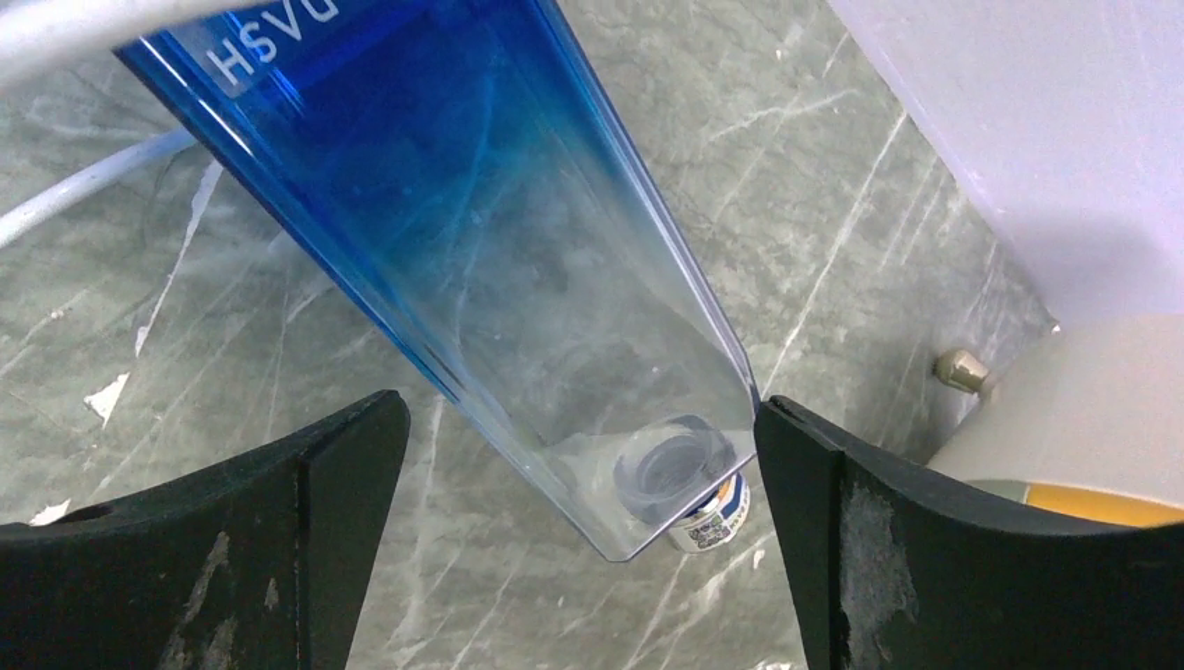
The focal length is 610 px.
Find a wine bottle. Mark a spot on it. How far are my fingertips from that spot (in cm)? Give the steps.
Where the fingertips would meet: at (579, 408), depth ≈ 14.9 cm
Wine bottle: at (461, 237), depth ≈ 11.0 cm
Forward = object depth - fingertip depth = 11.0 - 14.9 = -3.9 cm
Right of the fingertips ≈ -2.0 cm
Down from the fingertips ≈ -3.6 cm
Distance = √(forward² + right² + down²) = √((-3.9)² + (-2.0)² + (-3.6)²) = 5.7 cm
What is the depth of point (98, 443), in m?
0.132
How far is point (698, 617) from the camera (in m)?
0.266
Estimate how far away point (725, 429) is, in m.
0.149
